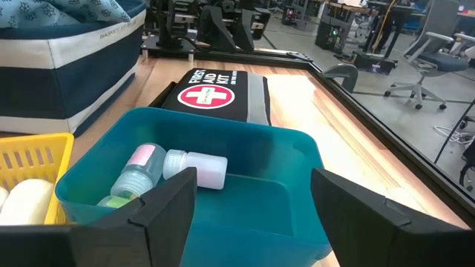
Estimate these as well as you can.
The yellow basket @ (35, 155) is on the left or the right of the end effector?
left
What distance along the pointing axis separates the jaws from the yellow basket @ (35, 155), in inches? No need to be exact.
3 in
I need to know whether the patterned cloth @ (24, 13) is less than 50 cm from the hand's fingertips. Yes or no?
yes
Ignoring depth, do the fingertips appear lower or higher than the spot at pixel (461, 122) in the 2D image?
lower
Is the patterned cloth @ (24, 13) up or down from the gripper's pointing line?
up
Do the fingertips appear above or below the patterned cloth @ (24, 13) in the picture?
below
